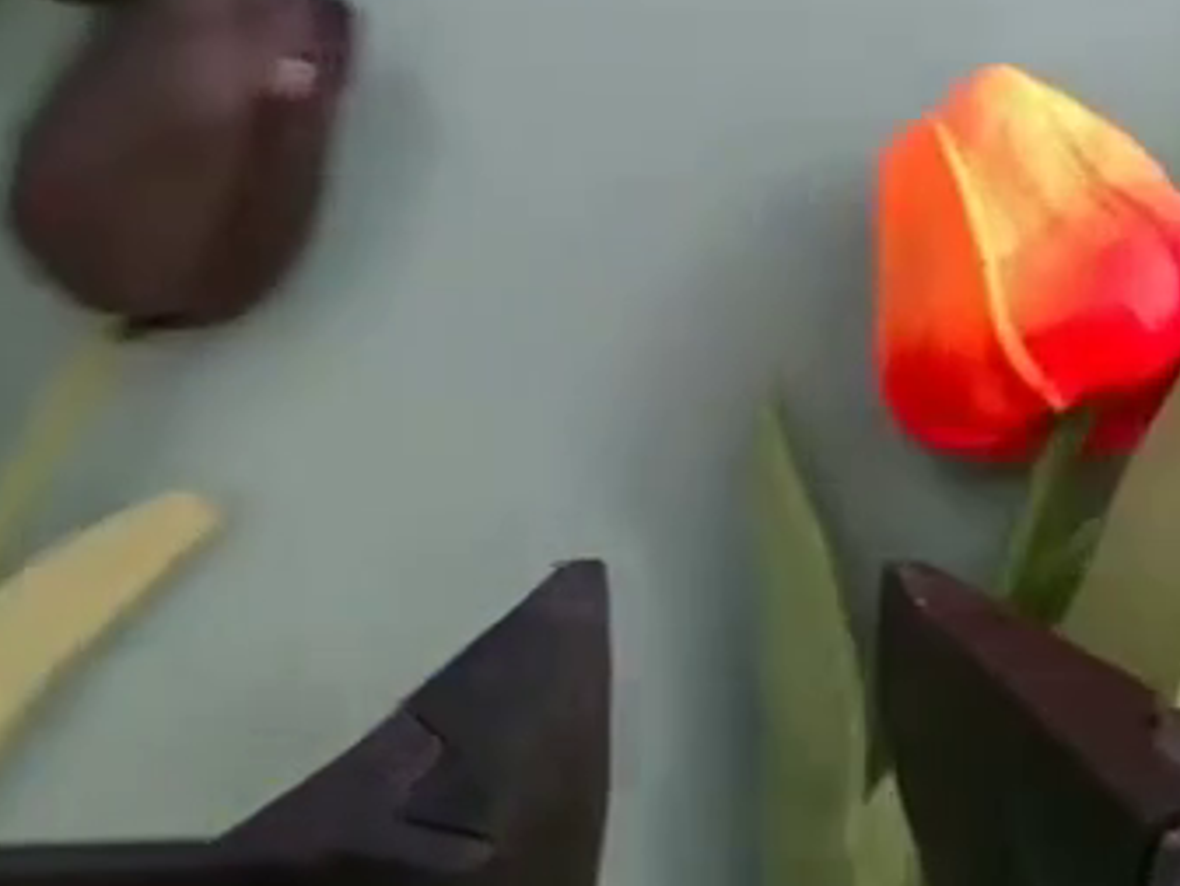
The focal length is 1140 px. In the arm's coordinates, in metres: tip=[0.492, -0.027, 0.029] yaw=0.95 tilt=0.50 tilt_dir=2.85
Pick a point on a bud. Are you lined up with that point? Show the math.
Bud: at (169, 169)
Going straight down, the gripper lands at: (789, 594)
Offset right in the picture ≈ -0.066 m
Offset up in the picture ≈ 0.045 m
Picture right, in the arm's axes = (cos(yaw), sin(yaw)) = (cos(0.95), sin(0.95)) = (0.582, 0.813)
Picture up, in the arm's axes = (-sin(yaw), cos(yaw)) = (-0.813, 0.582)
Move = offset right × picture right + offset up × picture up = -0.066 × (0.582, 0.813) + 0.045 × (-0.813, 0.582) = (-0.075, -0.027) m
Target = tip + move = (0.492, -0.027) + (-0.075, -0.027) = (0.417, -0.054) m
Length of the move = √((-0.075)² + (-0.027)²) = 0.080 m
Lined up (within 0.02 m)? 0.080 ≥ 0.02, so no
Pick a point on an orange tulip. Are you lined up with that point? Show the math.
Orange tulip: at (1048, 257)
Going straight down, the gripper lands at: (789, 594)
Offset right in the picture ≈ 0.026 m
Offset up in the picture ≈ 0.034 m
Picture right, in the arm's axes = (cos(yaw), sin(yaw)) = (cos(0.95), sin(0.95)) = (0.582, 0.813)
Picture up, in the arm's axes = (-sin(yaw), cos(yaw)) = (-0.813, 0.582)
Move = offset right × picture right + offset up × picture up = 0.026 × (0.582, 0.813) + 0.034 × (-0.813, 0.582) = (-0.013, 0.041) m
Target = tip + move = (0.492, -0.027) + (-0.013, 0.041) = (0.479, 0.014) m
Length of the move = √((-0.013)² + 0.041²) = 0.043 m
Lined up (within 0.02 m)? 0.043 ≥ 0.02, so no
